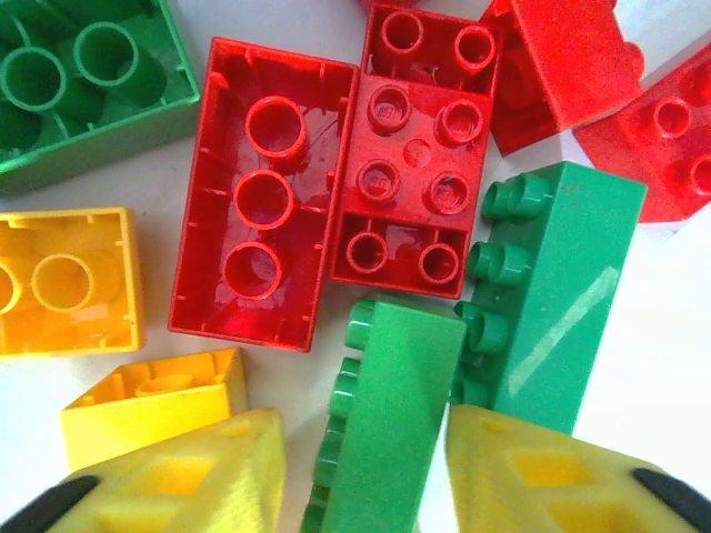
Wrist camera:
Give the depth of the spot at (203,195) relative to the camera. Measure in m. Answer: 0.096 metres
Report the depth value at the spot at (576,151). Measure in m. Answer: 0.120 metres
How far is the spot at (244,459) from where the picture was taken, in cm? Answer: 6.9 centimetres
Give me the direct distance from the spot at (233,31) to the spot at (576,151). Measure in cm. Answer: 9.7 centimetres
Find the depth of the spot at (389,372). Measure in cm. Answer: 8.2 centimetres
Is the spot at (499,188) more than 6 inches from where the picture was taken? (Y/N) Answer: N
